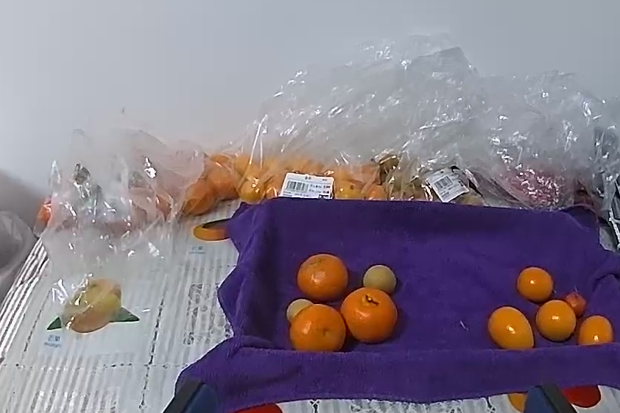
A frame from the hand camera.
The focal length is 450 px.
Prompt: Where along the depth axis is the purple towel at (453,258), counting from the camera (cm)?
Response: 44.8 cm

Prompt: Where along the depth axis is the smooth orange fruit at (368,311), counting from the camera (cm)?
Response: 33.3 cm

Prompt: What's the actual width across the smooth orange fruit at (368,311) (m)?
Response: 0.039 m

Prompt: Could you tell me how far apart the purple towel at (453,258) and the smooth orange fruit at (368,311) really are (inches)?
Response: 5.9 in

